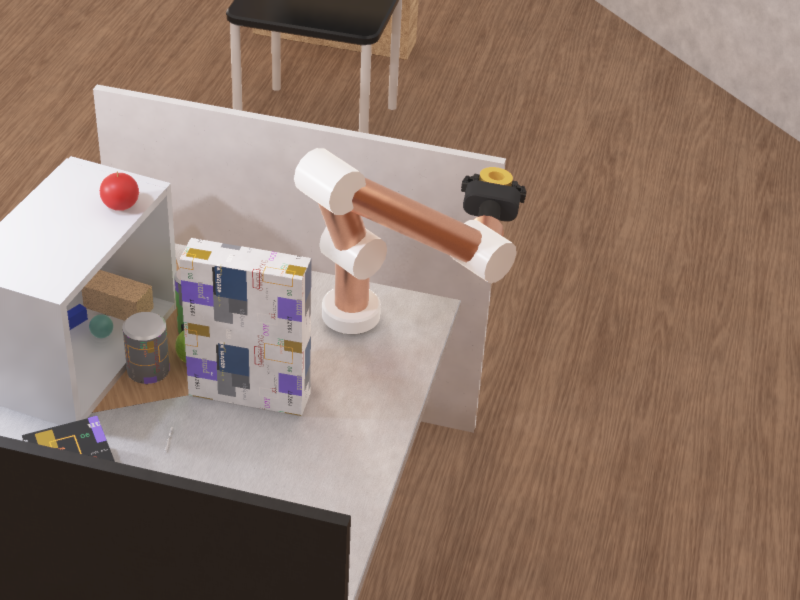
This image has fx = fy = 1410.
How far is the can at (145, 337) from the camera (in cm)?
250.2
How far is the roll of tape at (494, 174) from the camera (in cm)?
273.5
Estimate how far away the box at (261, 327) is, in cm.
237.2
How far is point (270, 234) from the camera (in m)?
3.116
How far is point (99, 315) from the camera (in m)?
2.503
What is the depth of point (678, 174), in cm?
421.9
